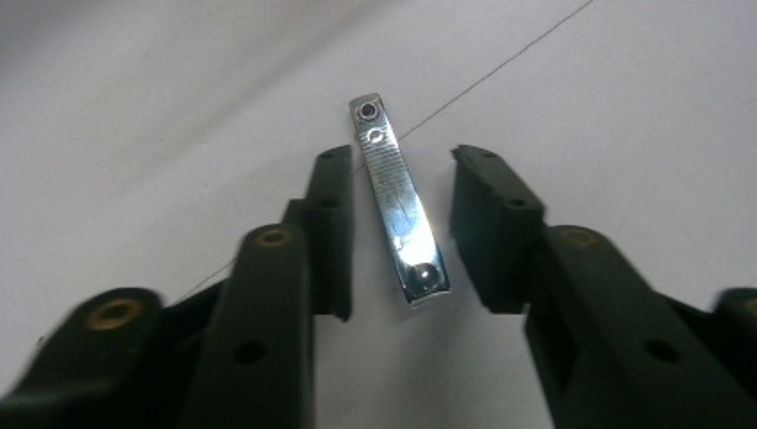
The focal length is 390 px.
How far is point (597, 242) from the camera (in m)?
0.071
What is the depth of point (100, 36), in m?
0.111
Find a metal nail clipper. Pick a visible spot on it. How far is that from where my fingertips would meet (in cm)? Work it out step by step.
Where the fingertips would meet: at (395, 197), depth ≈ 10.8 cm
Metal nail clipper: at (399, 199), depth ≈ 10.4 cm
Forward = object depth - fingertip depth = 10.4 - 10.8 = -0.4 cm
Right of the fingertips ≈ 0.1 cm
Down from the fingertips ≈ 0.1 cm
Straight-line distance = √(forward² + right² + down²) = √((-0.4)² + 0.1² + 0.1²) = 0.4 cm
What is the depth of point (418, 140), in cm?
11.1
